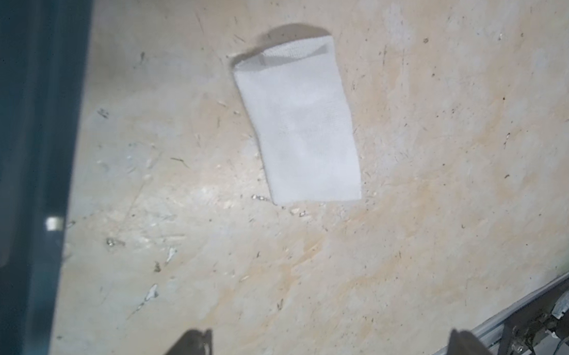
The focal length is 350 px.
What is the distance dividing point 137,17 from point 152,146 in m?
0.048

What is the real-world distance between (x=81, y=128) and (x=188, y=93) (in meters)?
0.040

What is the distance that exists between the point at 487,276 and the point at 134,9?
1.112 feet

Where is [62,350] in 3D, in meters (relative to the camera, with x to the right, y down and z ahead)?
(-0.100, 0.073, 0.175)

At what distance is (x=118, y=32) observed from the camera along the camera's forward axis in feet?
0.415

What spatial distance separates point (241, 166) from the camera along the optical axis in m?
0.170

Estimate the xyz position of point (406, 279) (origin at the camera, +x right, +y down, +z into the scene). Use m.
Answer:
(0.094, 0.072, 0.263)

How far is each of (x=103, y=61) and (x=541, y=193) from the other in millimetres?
344

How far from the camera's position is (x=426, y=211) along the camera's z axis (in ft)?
0.783

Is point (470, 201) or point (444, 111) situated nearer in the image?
point (444, 111)

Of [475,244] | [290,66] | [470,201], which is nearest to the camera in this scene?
[290,66]

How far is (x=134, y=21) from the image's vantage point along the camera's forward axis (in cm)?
12.7

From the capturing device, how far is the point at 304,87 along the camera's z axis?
15.5 centimetres

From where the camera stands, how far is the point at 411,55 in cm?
17.8

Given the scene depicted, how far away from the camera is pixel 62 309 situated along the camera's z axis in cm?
16.7

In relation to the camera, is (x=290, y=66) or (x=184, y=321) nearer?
(x=290, y=66)

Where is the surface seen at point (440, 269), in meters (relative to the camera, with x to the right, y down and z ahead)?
(0.127, 0.069, 0.277)

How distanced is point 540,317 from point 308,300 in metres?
0.322

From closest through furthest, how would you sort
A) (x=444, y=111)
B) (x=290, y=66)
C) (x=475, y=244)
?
(x=290, y=66) → (x=444, y=111) → (x=475, y=244)

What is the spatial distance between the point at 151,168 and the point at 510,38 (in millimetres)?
219

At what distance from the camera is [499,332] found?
1.225 ft

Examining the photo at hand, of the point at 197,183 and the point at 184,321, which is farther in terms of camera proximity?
the point at 184,321

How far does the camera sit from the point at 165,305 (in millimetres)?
187
